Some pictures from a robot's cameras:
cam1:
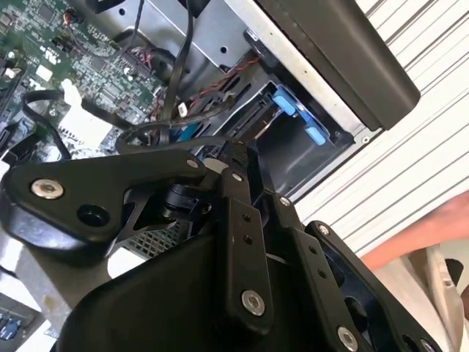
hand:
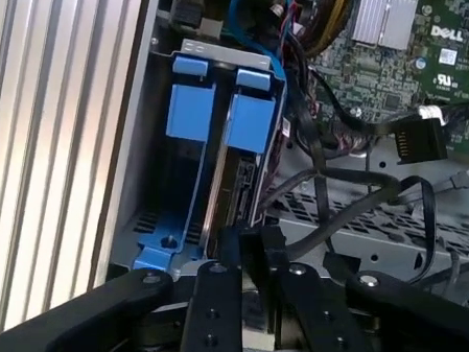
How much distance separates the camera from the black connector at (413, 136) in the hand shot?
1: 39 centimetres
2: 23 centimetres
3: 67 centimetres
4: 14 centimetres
4

